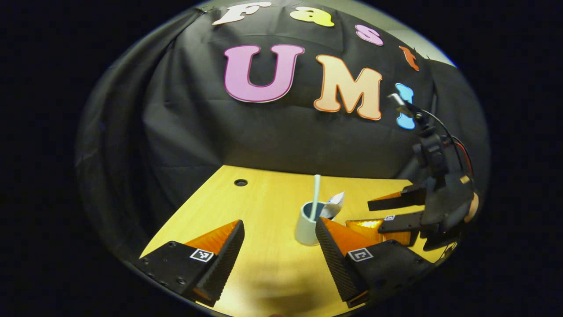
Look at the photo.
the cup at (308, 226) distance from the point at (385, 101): 27 in.
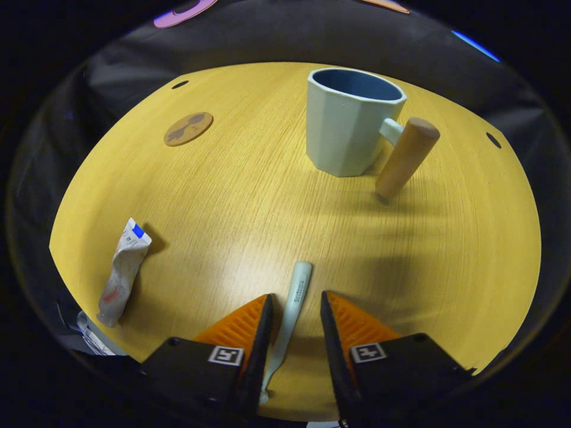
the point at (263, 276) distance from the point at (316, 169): 5 in.
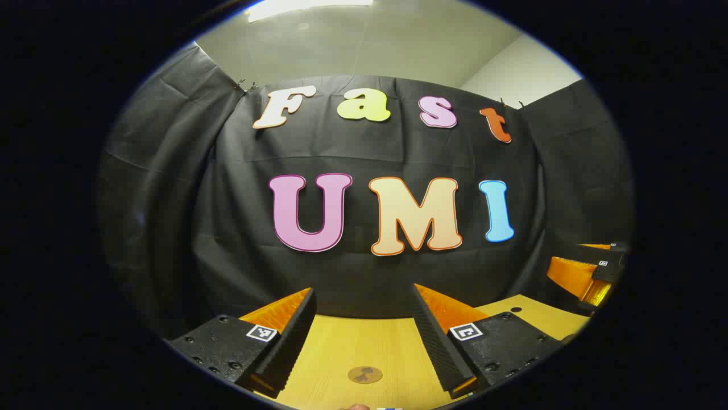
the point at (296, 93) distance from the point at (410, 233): 36 in.
